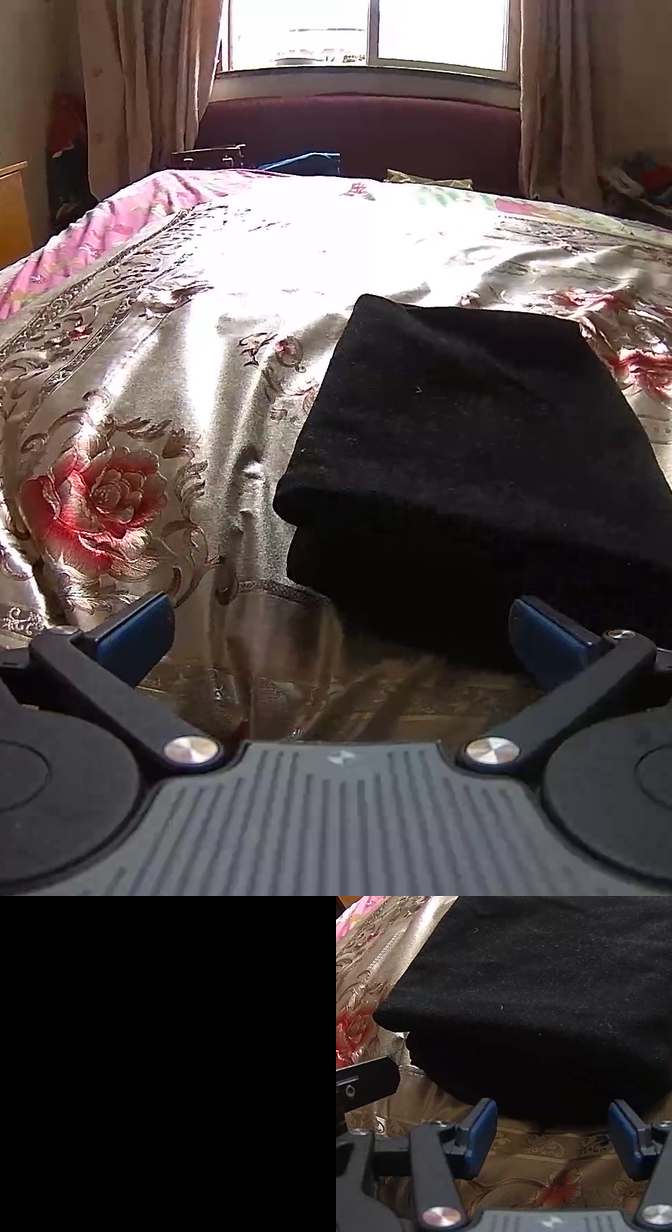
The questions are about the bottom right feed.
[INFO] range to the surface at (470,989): 9.5 inches
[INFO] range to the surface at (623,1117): 4.4 inches
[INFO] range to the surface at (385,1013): 10.1 inches
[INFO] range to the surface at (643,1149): 3.6 inches
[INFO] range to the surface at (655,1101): 7.3 inches
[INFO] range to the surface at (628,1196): 6.7 inches
